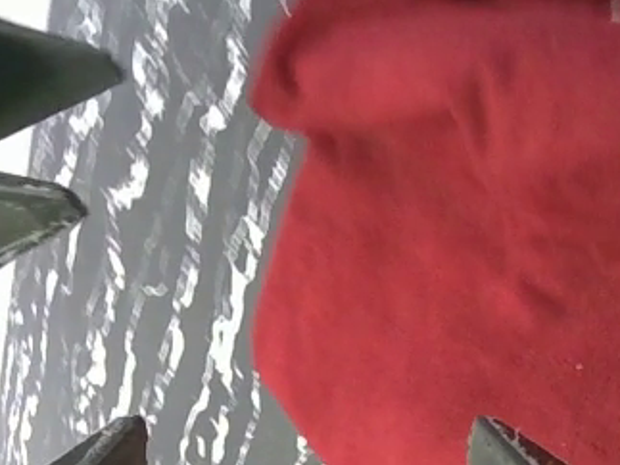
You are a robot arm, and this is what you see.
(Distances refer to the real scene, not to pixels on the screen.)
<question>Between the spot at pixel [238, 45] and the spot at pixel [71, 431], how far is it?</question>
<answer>distance from the spot at pixel [71, 431] to the spot at pixel [238, 45] is roughly 35.9 centimetres</answer>
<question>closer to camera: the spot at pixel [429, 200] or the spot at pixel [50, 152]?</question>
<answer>The nearer to the camera, of the spot at pixel [429, 200] and the spot at pixel [50, 152], is the spot at pixel [429, 200].</answer>
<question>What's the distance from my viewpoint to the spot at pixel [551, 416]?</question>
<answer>The spot at pixel [551, 416] is at a depth of 21.0 centimetres.</answer>
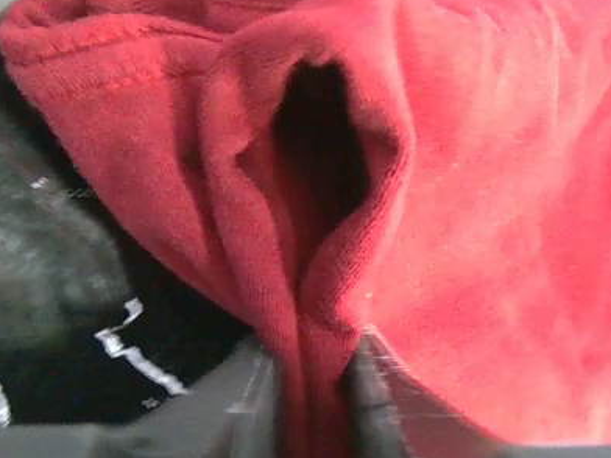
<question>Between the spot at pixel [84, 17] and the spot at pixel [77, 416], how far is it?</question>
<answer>distance from the spot at pixel [77, 416] to the spot at pixel [84, 17] is roughly 7.7 centimetres</answer>
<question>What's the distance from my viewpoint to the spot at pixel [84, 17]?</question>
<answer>The spot at pixel [84, 17] is at a depth of 11.8 centimetres.</answer>
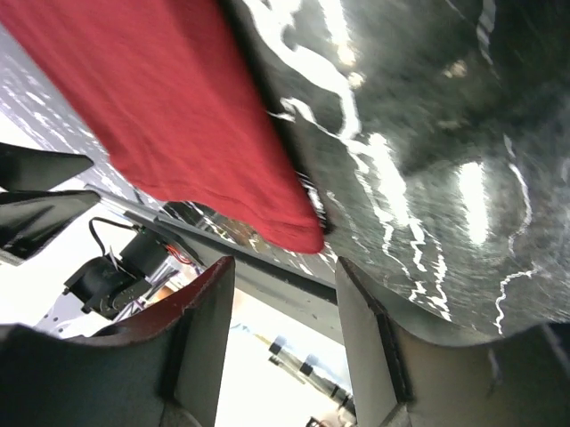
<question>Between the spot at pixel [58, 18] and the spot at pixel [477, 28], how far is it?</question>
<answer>distance from the spot at pixel [477, 28] to the spot at pixel [58, 18] is roughly 19.2 centimetres</answer>
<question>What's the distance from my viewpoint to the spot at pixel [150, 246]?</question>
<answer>The spot at pixel [150, 246] is at a depth of 55.0 centimetres.</answer>
